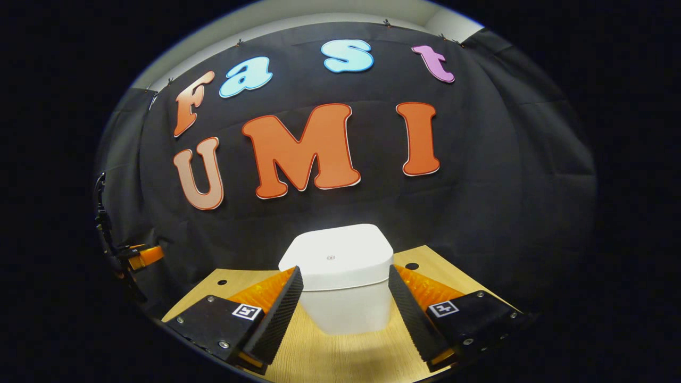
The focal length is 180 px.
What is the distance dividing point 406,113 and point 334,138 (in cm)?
25.9

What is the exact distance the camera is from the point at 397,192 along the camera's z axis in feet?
1.849

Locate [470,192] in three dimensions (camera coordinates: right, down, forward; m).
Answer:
(0.523, -0.015, 0.554)

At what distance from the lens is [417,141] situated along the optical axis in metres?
0.504

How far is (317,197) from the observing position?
0.541 meters

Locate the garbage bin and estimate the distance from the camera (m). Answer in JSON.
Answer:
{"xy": [340, 282], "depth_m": 0.210}

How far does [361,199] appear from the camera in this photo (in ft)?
1.855

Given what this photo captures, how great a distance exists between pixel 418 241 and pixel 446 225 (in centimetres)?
14.2

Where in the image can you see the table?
(340,356)

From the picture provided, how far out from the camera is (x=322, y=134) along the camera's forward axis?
47.2 centimetres

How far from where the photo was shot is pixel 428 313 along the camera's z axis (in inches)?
2.41

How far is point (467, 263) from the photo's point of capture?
570 millimetres

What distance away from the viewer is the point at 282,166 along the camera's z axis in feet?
1.626

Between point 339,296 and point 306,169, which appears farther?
point 306,169

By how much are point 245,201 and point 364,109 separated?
1.714 ft

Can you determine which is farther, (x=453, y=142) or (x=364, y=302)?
(x=453, y=142)

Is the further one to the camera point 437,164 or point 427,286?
point 437,164

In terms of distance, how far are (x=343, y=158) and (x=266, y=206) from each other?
31.2cm

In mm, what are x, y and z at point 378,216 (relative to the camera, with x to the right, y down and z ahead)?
(128, 81, 592)
